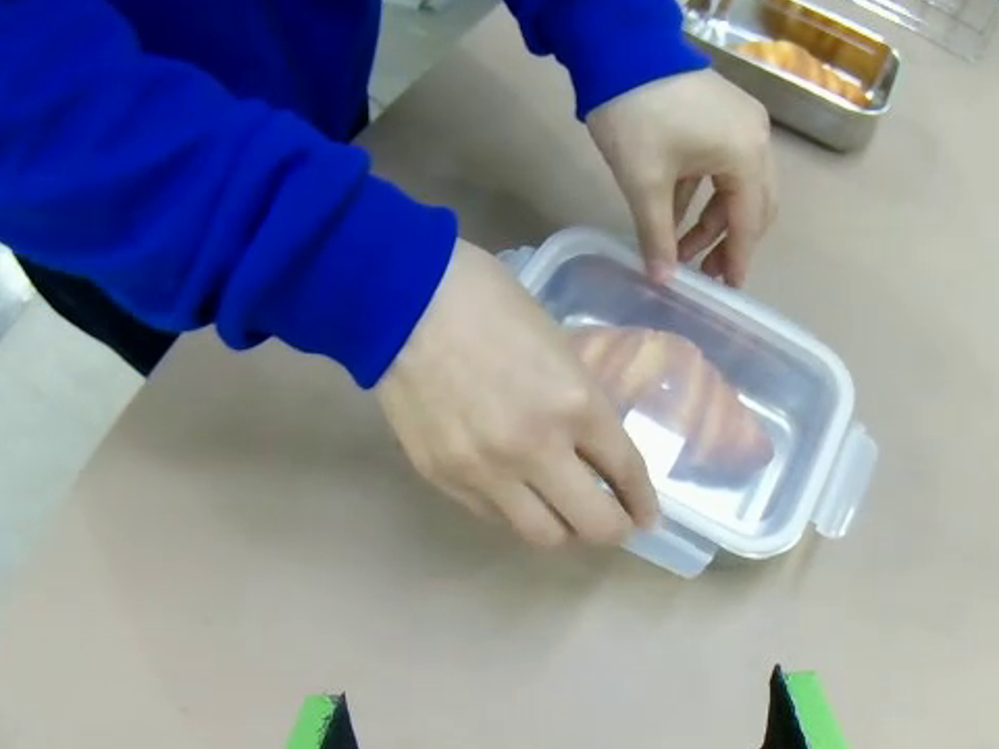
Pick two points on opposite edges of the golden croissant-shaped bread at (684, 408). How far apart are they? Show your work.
Actual size ≈ 10.9 cm
Endpoints: (618, 327), (742, 479)
Apparent size = sqrt((742 - 618)^2 + (479 - 327)^2) = 196 px
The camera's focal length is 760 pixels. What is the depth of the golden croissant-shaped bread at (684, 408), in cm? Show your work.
Depth = focal length * actual size / apparent size = 760 * 10.9 / 196 = 42.3 cm
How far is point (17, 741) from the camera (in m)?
0.34
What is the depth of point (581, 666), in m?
0.39
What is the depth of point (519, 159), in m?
0.51
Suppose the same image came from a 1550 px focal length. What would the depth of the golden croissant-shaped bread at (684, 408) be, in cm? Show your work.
Depth = focal length * actual size / apparent size = 1550 * 10.9 / 196 = 86.2 cm
